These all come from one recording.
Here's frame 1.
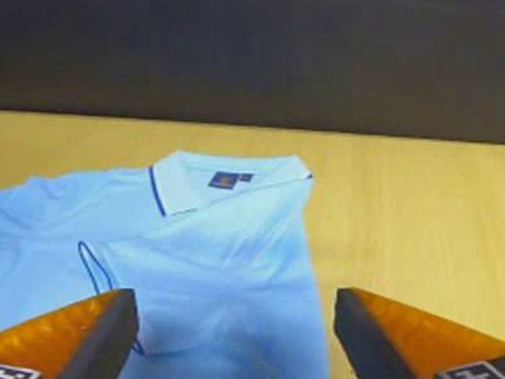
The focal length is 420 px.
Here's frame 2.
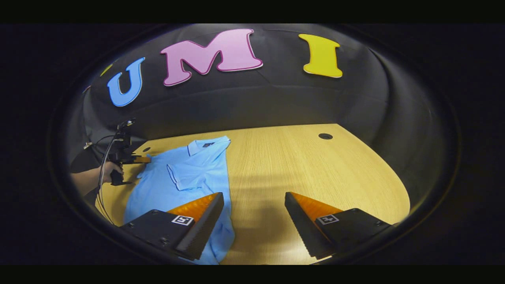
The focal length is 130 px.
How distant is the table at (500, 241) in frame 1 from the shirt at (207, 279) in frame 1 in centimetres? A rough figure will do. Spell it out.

Thirty-one centimetres

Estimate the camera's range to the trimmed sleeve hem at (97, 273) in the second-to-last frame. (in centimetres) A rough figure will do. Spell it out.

Thirty-four centimetres

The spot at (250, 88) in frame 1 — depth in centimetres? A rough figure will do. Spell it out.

Fifty centimetres

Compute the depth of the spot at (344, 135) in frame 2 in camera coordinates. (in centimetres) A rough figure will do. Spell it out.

Forty-eight centimetres

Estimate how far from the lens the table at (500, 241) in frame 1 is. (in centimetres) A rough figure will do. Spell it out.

Thirty-eight centimetres

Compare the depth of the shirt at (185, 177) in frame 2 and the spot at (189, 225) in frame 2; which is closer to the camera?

The spot at (189, 225) in frame 2

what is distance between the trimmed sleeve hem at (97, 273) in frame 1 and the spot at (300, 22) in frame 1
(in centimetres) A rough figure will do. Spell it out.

Thirty-five centimetres

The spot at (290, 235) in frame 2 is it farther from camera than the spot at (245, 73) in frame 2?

No

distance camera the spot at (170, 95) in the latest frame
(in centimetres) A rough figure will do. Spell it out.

Forty-one centimetres

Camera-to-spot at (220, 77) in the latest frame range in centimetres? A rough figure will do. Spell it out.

Thirty-nine centimetres

